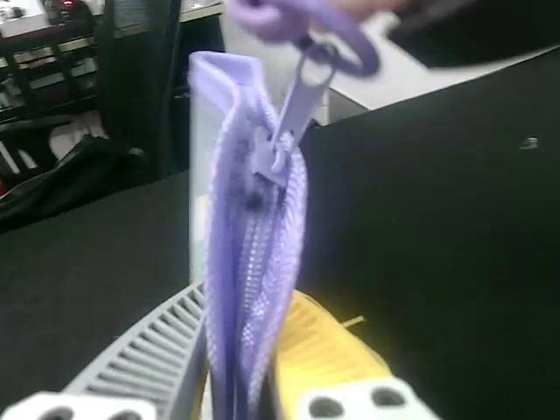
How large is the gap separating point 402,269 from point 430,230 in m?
0.06

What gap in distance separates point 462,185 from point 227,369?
38.9cm

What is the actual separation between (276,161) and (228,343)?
0.143 ft

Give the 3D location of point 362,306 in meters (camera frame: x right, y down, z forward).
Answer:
(0.073, 0.081, 0.318)

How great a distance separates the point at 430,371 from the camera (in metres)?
0.27

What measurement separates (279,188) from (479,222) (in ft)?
1.09

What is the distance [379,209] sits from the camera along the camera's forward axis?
40.7 cm

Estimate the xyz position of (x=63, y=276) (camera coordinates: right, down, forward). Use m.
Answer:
(-0.217, 0.074, 0.418)

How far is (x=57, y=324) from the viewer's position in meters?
0.37

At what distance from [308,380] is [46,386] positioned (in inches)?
12.52

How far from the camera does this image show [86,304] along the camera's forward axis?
1.248ft

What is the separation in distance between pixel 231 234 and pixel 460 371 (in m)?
0.24

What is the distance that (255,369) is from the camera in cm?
8.8

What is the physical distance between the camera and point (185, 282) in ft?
1.24

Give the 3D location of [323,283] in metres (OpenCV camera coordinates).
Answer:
(0.046, 0.068, 0.345)

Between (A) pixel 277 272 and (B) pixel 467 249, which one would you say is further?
(B) pixel 467 249

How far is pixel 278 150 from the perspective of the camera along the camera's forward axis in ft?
0.32

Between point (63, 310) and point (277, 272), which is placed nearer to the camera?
point (277, 272)

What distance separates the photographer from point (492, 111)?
51.7 cm

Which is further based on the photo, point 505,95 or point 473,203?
point 505,95

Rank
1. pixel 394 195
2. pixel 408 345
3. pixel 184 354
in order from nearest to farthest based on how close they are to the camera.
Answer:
1. pixel 184 354
2. pixel 408 345
3. pixel 394 195

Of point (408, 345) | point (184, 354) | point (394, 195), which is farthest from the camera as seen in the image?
point (394, 195)

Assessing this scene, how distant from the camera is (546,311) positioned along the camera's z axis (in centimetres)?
28.8
